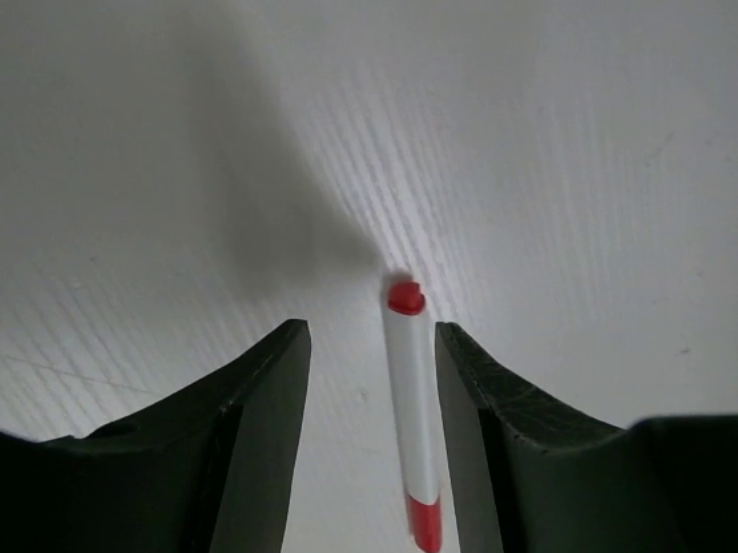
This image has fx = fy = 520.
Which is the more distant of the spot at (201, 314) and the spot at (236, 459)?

The spot at (201, 314), by depth.

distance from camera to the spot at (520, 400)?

The depth is 3.4 in.

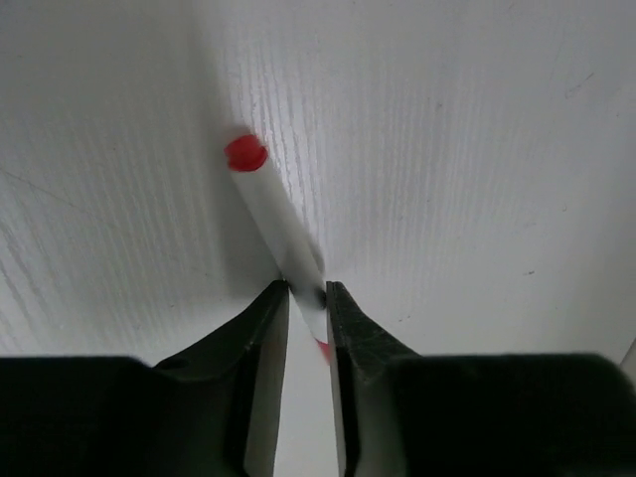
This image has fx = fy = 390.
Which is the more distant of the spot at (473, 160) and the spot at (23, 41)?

The spot at (473, 160), by depth.

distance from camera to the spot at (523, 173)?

The depth is 6.6 in.

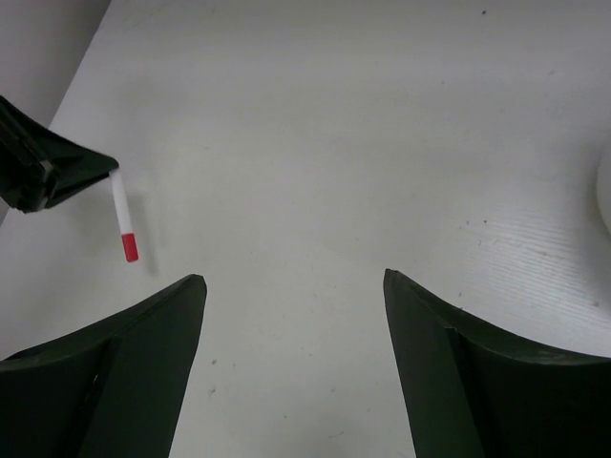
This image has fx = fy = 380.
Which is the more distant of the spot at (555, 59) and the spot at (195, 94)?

The spot at (195, 94), by depth.

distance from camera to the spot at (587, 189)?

The depth is 10.8 in.

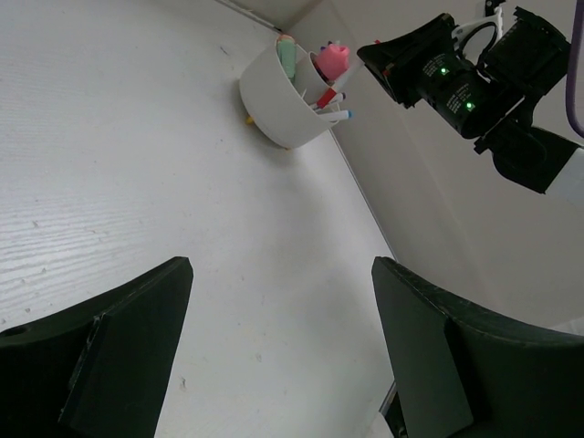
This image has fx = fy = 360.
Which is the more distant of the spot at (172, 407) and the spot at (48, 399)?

The spot at (172, 407), by depth.

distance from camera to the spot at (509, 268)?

The depth is 28.3 in.

